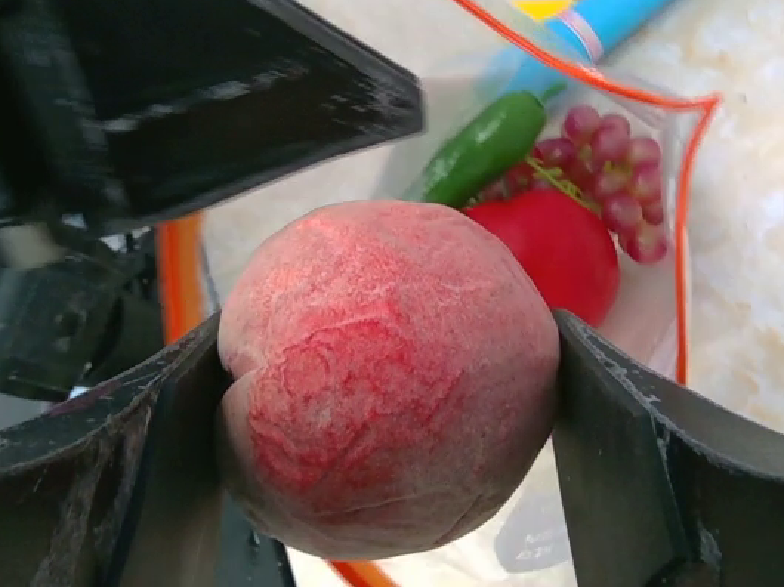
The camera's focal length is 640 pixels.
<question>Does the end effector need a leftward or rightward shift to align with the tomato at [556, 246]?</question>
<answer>Right.</answer>
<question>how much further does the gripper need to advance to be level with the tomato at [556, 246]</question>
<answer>0.099 meters.</answer>
